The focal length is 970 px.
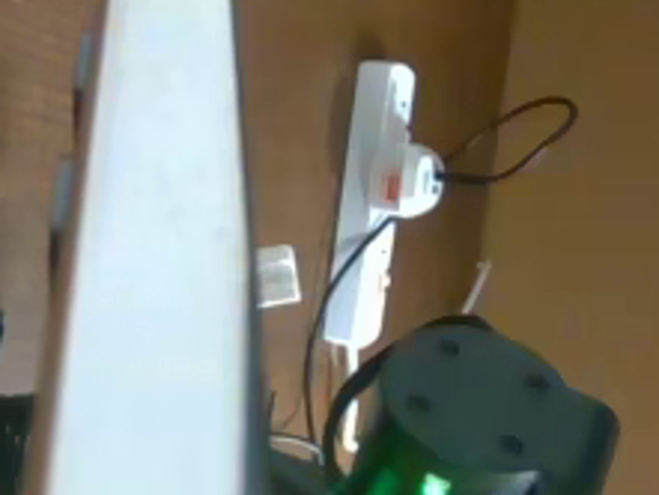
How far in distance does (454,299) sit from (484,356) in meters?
0.74

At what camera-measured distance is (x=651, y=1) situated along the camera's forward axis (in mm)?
1023

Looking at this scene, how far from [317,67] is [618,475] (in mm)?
604

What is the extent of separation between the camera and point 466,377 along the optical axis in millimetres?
296

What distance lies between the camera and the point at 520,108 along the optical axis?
1.07m

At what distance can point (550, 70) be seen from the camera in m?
1.06

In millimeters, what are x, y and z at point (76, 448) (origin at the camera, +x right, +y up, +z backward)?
(-21, -16, -77)

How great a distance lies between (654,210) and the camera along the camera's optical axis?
102.4 cm

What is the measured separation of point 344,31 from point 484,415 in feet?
1.45

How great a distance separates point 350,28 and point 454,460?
46.4 centimetres

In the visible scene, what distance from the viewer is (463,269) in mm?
1044

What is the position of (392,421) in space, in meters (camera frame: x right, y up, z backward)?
(0.017, -0.050, -0.281)

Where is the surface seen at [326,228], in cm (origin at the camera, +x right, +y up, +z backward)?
(-0.5, 1.4, -69.8)

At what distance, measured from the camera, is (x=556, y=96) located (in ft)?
3.48

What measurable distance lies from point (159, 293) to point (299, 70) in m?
0.55

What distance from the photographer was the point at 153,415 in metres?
0.08

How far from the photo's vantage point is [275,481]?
0.33 metres
